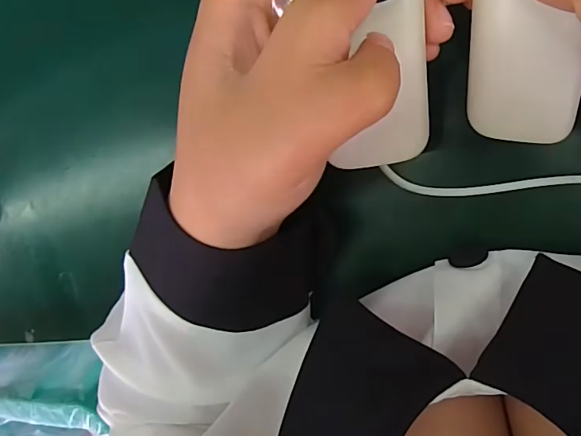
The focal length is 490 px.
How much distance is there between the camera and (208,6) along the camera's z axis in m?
0.138

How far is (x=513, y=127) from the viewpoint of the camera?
16.5 cm

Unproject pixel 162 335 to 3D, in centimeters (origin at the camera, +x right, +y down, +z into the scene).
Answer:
(-6.0, 5.1, 21.3)

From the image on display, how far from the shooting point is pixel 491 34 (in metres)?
0.146

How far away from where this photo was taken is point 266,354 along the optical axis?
22.9 cm

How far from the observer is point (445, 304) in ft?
0.646

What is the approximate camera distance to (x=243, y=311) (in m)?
0.200

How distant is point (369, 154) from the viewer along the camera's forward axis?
0.179m

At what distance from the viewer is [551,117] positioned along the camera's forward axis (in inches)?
6.20

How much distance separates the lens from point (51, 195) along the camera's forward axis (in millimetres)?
324
